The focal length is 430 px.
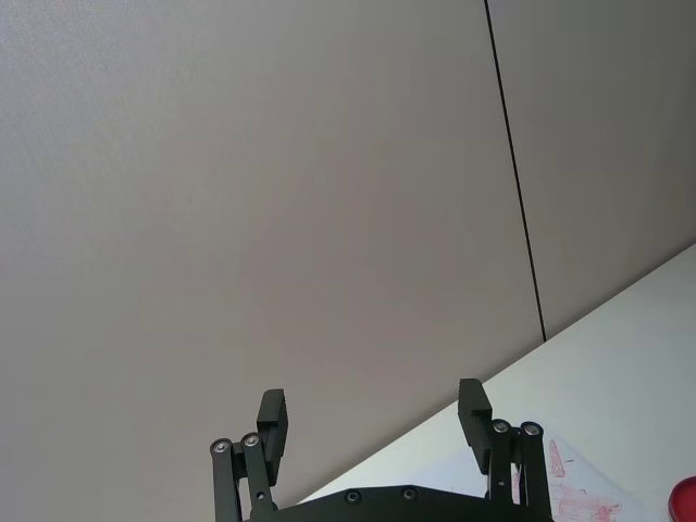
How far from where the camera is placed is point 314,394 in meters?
0.40

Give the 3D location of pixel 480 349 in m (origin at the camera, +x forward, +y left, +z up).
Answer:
(0.490, -0.149, -0.109)

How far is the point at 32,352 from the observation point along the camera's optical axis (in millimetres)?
296

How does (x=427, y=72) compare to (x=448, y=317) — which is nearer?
(x=427, y=72)

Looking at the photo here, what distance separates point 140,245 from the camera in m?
0.32

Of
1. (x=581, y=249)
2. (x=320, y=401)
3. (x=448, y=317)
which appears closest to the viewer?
(x=320, y=401)

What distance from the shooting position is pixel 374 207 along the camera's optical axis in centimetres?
40.2

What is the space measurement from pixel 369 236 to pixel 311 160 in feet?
0.29

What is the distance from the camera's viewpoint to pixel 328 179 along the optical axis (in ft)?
1.24

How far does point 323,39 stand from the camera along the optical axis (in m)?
0.36

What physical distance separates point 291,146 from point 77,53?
0.16 metres

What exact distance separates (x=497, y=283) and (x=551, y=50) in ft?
0.87

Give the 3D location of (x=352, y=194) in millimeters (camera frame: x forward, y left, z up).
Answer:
(390, -3, 55)

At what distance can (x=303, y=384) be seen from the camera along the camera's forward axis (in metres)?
0.40

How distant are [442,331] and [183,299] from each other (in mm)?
266

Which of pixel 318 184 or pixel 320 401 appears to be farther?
pixel 320 401

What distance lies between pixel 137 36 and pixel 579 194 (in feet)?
1.62

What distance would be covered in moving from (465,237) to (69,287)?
1.184 ft

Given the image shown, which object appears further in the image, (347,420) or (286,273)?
(347,420)

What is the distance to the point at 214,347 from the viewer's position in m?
0.35

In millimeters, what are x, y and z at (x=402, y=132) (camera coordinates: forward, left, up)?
(404, -50, 115)

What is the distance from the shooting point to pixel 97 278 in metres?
0.31

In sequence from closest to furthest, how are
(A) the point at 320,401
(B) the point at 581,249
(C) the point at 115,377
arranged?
(C) the point at 115,377
(A) the point at 320,401
(B) the point at 581,249
